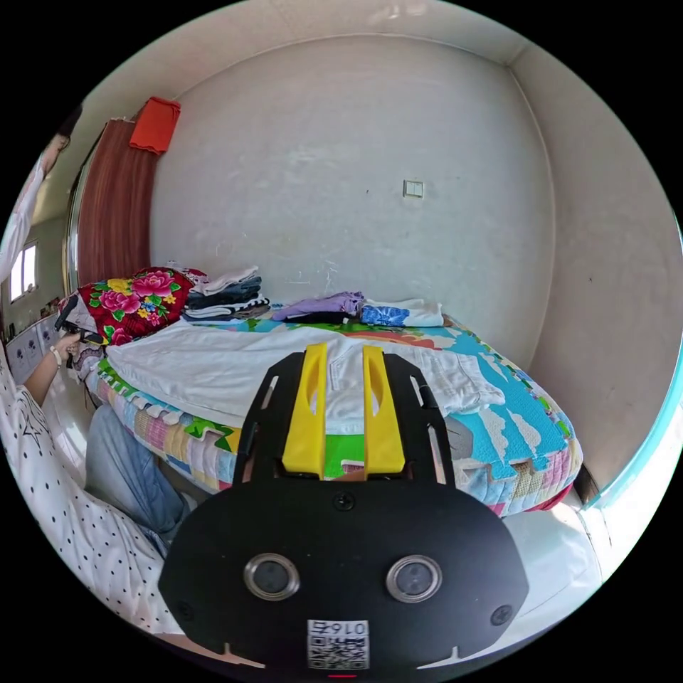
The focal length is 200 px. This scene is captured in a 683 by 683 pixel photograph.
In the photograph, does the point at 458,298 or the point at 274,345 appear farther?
the point at 458,298

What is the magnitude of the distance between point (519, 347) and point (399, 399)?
210.0cm

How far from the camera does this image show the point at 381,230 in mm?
1252

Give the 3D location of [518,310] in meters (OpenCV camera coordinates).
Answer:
(1.498, -0.307, 1.310)

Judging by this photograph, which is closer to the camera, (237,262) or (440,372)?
(440,372)

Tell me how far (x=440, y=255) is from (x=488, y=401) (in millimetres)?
1257

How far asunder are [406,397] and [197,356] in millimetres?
766

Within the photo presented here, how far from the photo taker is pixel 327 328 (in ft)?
3.31

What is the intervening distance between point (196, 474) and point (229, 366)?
0.32 metres

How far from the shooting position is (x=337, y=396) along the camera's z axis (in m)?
0.42

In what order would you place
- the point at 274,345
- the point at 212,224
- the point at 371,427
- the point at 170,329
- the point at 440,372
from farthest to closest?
the point at 212,224
the point at 170,329
the point at 274,345
the point at 440,372
the point at 371,427

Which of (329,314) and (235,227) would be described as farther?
(235,227)

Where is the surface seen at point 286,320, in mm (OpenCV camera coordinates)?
(-330, -147, 1110)

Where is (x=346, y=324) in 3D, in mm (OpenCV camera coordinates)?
(11, -122, 1087)

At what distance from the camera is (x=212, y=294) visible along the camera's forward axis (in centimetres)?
102.3

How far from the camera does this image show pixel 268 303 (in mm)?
1439

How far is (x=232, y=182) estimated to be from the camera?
1163mm

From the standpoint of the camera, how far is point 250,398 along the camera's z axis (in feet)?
1.39

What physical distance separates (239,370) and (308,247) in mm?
1135

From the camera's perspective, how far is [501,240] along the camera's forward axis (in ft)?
3.71

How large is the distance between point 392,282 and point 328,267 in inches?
18.87

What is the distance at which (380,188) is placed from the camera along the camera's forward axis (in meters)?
1.13

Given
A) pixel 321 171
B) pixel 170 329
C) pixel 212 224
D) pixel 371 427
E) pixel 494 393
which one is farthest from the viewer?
pixel 212 224
